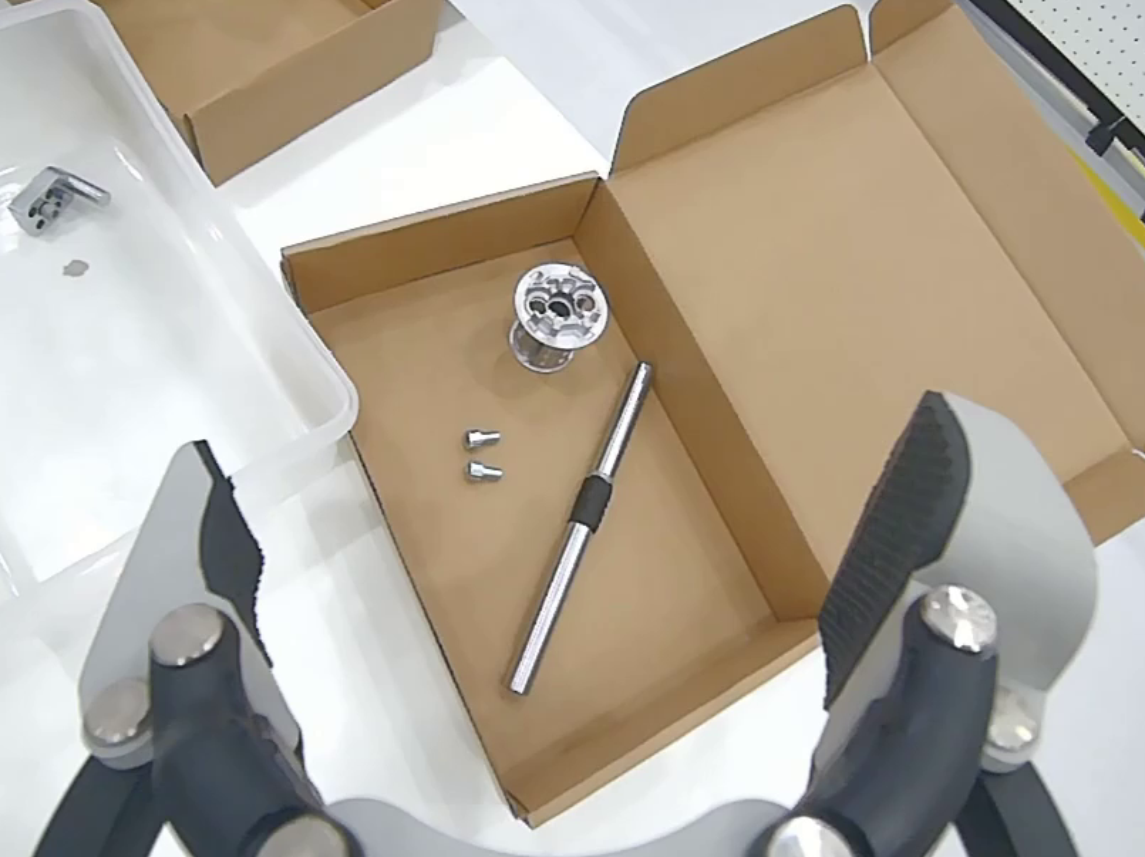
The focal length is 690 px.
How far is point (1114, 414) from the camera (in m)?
0.42
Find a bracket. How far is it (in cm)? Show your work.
Position in the image: (59, 198)
Opposite edges: (13, 217), (86, 180)
Span in the image = sqrt((86 - 13)^2 + (217 - 180)^2) = 82 px
Physical span ≈ 4.5 cm
Depth = focal length * physical span / span in the image = 690 * 4.5 / 82 = 37.9 cm
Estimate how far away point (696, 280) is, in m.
0.43
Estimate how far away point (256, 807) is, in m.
0.06
